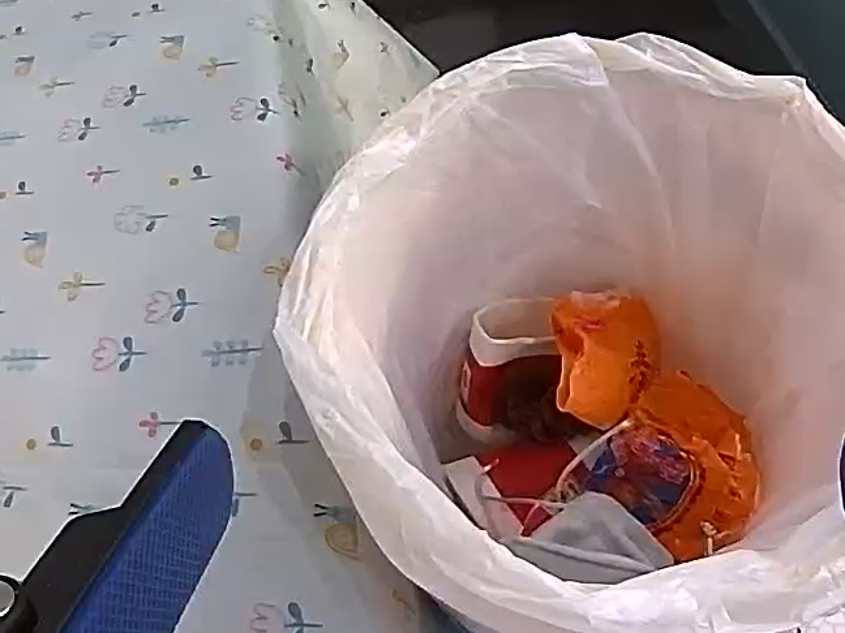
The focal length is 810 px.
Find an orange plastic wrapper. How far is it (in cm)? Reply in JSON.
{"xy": [603, 332], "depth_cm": 42.5}
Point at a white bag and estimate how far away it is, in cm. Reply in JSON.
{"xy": [798, 279], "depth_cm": 39.0}
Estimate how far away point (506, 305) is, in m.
0.45
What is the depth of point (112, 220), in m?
0.33
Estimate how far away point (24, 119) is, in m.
0.37
